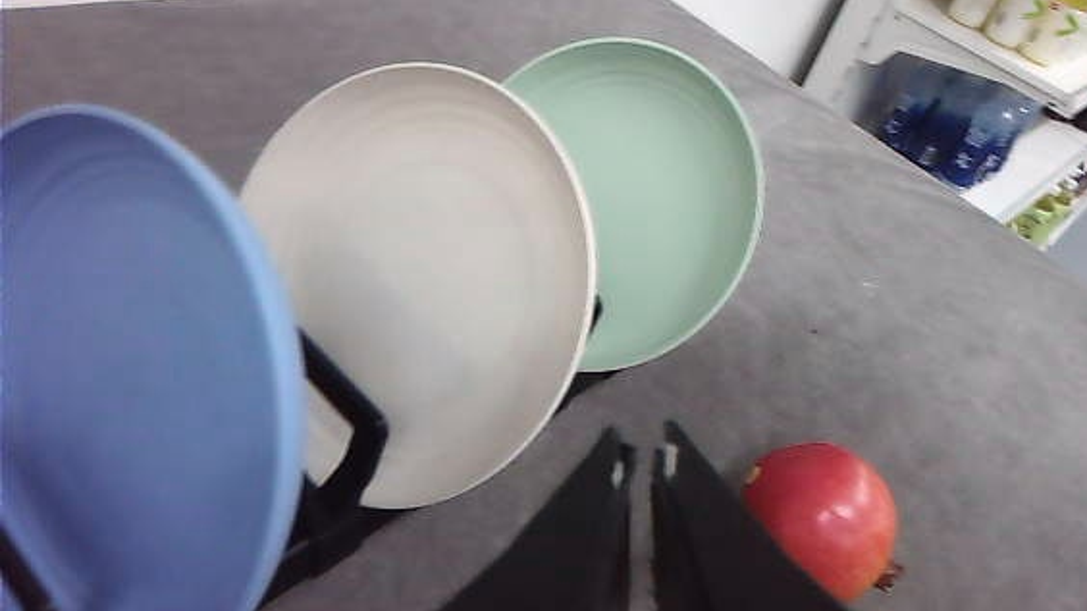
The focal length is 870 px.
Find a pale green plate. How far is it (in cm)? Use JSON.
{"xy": [658, 137], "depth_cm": 53.8}
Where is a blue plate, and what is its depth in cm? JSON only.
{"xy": [151, 425], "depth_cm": 32.3}
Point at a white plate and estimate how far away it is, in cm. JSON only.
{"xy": [417, 205], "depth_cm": 43.4}
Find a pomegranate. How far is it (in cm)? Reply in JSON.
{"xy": [820, 498], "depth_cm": 43.6}
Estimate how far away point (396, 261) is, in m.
0.435
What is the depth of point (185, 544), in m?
0.312
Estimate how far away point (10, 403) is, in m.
0.353
